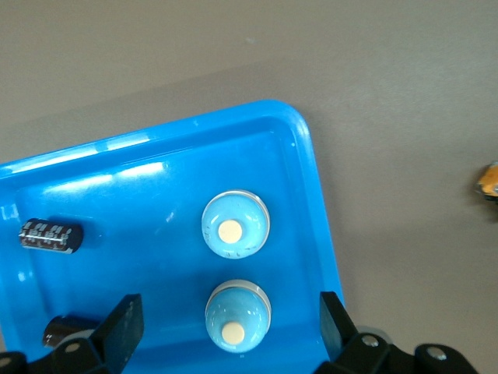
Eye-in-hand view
### What width must the gripper clear to close on the blue bell? I need it in cm.
6.1

